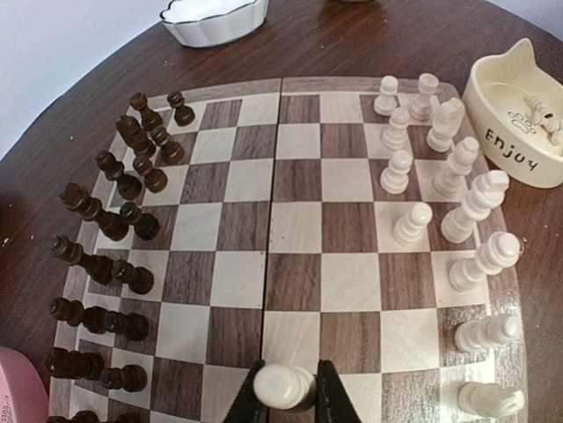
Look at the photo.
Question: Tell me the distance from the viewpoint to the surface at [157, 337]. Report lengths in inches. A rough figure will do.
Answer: I'd estimate 6 inches.

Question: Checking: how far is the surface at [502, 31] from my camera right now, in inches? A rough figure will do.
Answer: It's 11 inches away.

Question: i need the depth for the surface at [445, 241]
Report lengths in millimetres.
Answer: 148 millimetres or so.

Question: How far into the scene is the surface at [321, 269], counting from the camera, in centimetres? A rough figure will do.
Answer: Maybe 15 centimetres.

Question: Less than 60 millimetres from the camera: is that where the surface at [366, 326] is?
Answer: no

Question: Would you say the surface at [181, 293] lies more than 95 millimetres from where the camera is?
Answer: yes

